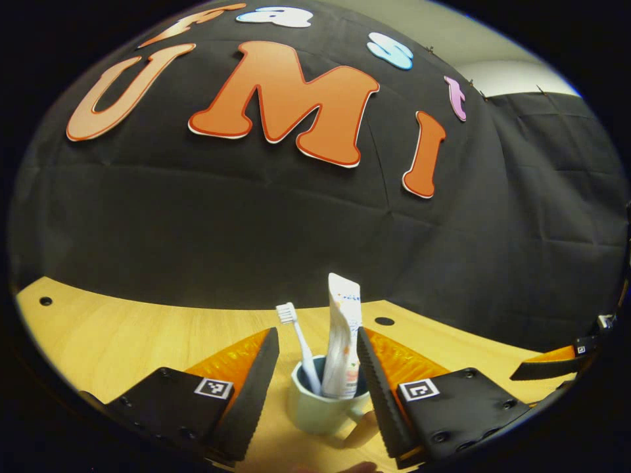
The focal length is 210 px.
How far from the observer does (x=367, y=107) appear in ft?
1.426

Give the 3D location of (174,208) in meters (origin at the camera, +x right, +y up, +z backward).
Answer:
(-0.257, 0.060, -0.320)

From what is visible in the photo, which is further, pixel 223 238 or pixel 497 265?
pixel 497 265

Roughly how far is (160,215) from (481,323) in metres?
1.123

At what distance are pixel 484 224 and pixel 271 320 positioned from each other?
863mm

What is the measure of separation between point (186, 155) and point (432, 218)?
29.75 inches

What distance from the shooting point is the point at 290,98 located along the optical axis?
35.0 centimetres

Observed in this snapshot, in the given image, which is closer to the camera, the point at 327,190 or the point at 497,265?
the point at 327,190

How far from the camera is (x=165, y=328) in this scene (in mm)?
300

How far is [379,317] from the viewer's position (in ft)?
1.744

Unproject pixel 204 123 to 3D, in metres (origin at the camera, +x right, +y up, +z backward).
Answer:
(-0.206, 0.239, -0.295)

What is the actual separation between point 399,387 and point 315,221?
0.420m

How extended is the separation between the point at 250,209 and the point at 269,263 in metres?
0.138

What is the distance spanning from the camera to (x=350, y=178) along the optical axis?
47.5cm

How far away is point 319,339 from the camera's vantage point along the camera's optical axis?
407 millimetres

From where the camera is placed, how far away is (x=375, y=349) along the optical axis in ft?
0.358

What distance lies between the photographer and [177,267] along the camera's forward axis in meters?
0.346

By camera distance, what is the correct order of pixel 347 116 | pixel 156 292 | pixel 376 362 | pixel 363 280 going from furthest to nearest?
pixel 363 280, pixel 347 116, pixel 156 292, pixel 376 362

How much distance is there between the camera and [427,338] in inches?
16.79

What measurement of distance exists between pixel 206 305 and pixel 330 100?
1.937ft

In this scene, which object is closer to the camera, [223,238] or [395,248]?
[223,238]

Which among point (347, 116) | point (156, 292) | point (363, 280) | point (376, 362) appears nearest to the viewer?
point (376, 362)

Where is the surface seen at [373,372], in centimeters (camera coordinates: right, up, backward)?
(3.0, -8.3, -8.8)
